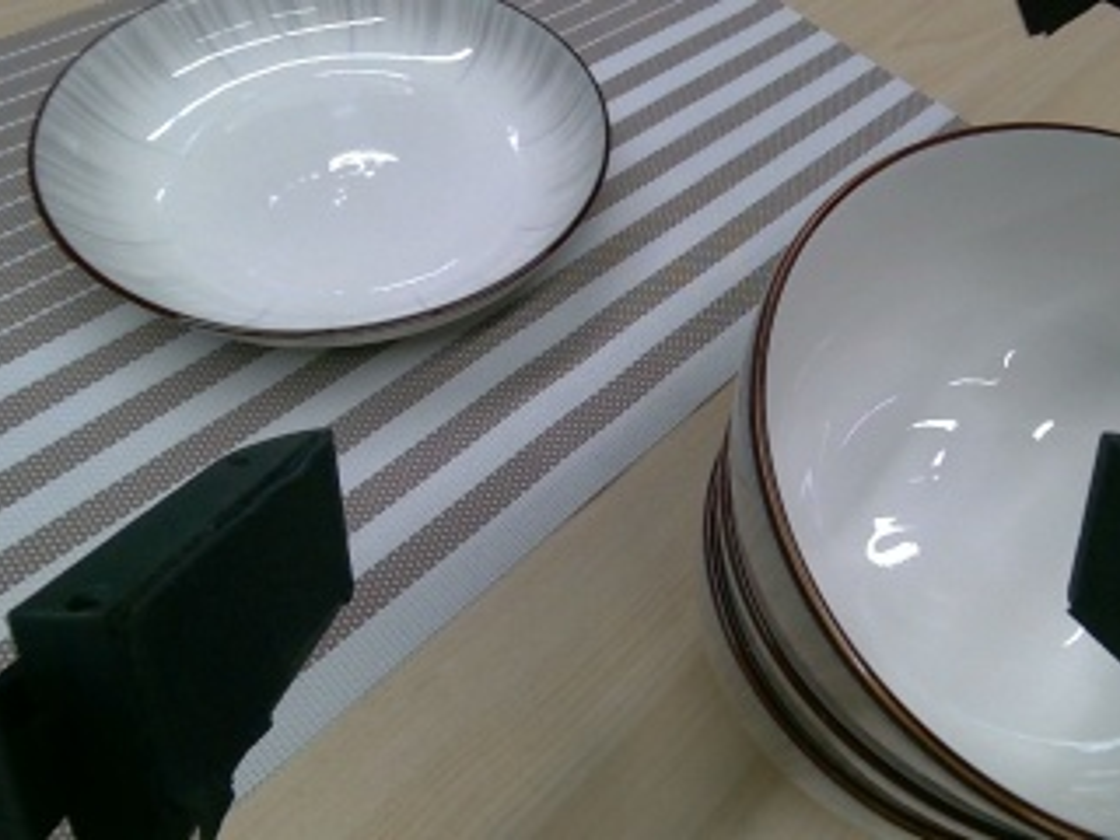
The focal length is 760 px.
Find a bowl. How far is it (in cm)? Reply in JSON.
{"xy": [316, 166], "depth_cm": 27.5}
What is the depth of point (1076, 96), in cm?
37.2
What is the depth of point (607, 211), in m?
0.290
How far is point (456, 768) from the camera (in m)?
0.186
